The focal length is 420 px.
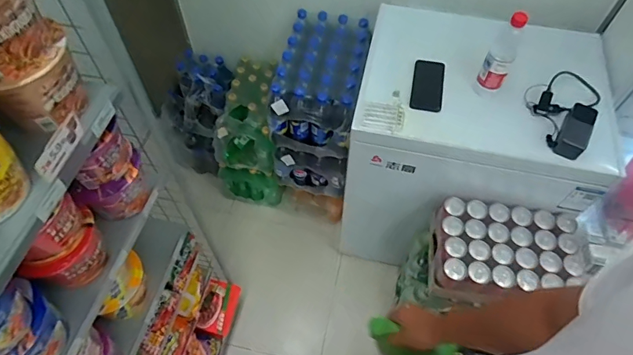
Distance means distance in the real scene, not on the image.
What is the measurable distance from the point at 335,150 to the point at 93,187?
0.766 m

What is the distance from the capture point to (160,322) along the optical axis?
1.059 meters

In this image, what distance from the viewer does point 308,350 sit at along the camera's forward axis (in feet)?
4.911

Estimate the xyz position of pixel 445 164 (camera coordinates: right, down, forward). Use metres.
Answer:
(0.327, -0.032, 1.073)

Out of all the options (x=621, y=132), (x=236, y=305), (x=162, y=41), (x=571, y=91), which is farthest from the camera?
(x=162, y=41)

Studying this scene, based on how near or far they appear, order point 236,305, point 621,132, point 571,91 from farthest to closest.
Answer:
point 236,305 → point 621,132 → point 571,91

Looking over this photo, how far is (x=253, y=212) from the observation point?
1.801m

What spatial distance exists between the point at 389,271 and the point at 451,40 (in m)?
0.893

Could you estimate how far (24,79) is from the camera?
514mm

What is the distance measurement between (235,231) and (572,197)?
118.8 centimetres

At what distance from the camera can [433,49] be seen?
114.5 centimetres

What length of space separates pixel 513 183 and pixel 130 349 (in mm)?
985

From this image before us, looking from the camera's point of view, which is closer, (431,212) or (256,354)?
(431,212)

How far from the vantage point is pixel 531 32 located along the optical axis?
47.15 inches

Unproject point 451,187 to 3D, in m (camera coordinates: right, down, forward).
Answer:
(0.365, 0.027, 1.146)

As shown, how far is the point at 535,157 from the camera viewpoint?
983 mm

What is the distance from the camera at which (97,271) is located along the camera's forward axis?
28.40 inches

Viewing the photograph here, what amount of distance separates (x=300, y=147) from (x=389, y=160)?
349 mm

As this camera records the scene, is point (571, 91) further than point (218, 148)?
No

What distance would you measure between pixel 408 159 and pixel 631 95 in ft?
2.072

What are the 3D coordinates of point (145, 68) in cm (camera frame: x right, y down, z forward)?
(-70.6, -44.9, 174.7)

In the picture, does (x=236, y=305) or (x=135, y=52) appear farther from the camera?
(x=135, y=52)

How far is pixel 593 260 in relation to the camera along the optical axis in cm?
111.0
